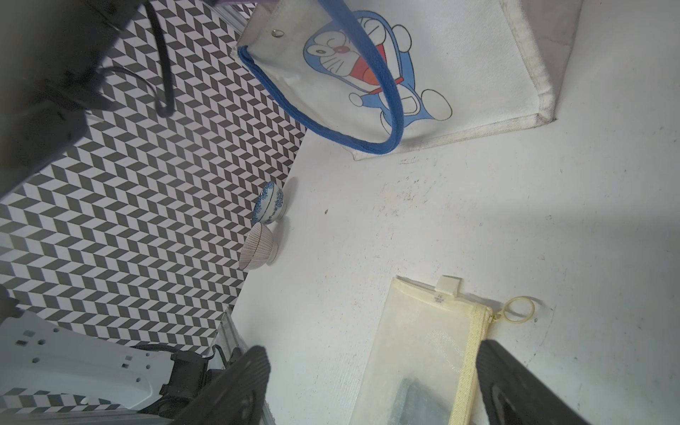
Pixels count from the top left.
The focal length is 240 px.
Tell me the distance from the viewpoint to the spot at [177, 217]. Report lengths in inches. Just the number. 23.3
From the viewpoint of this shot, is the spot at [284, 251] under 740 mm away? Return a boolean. true
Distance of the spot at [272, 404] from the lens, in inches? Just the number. 14.2
